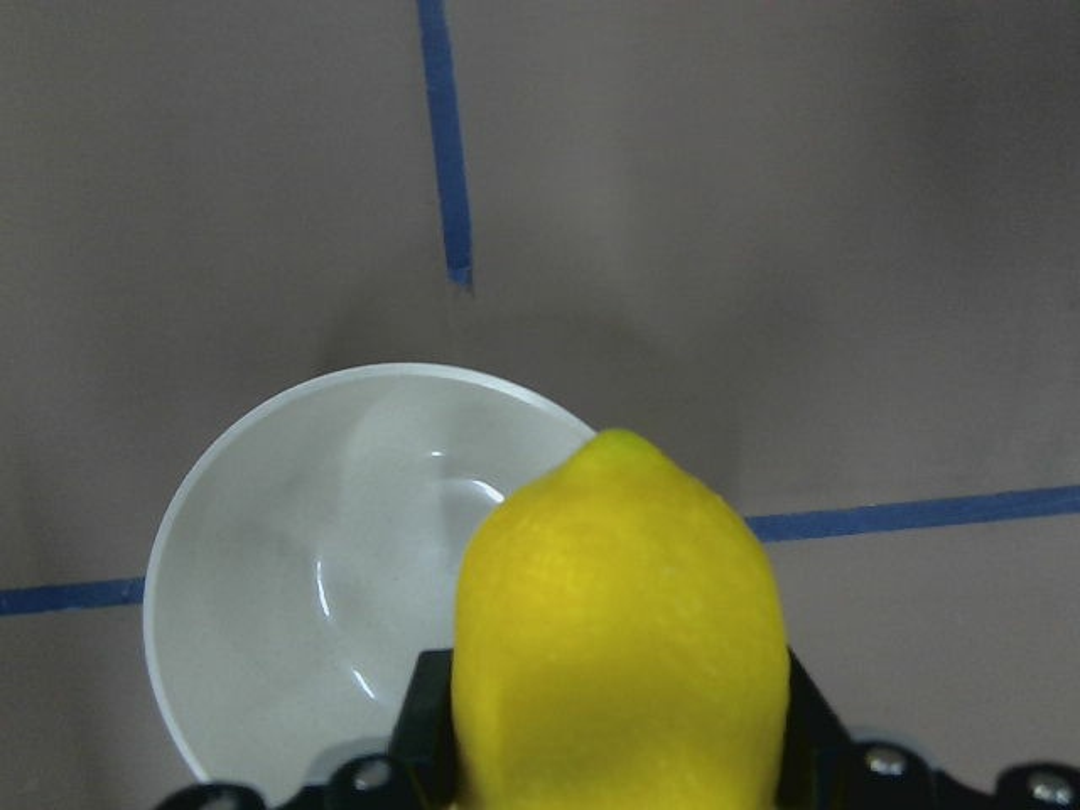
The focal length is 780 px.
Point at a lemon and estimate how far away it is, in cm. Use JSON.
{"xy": [620, 682], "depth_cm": 11.8}
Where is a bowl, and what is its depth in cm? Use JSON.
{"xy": [313, 535], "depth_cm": 27.6}
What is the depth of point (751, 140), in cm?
26.4
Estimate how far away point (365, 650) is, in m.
0.28
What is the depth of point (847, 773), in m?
0.11
